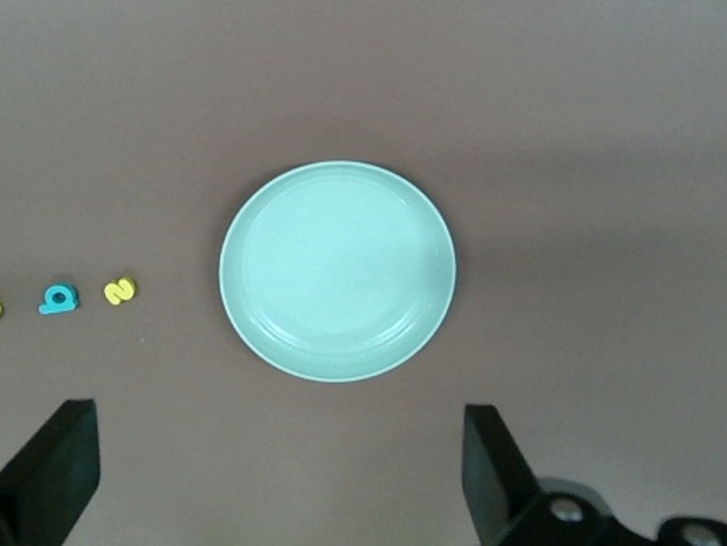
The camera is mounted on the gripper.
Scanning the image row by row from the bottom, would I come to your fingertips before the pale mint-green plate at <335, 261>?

Yes.

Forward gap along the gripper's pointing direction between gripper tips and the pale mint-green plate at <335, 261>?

Approximately 38.0 centimetres.

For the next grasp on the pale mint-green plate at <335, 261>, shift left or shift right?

Right.

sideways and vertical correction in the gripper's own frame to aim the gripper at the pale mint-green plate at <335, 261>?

2.2 centimetres to the right / 4.6 centimetres down.

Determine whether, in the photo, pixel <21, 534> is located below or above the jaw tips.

Below.

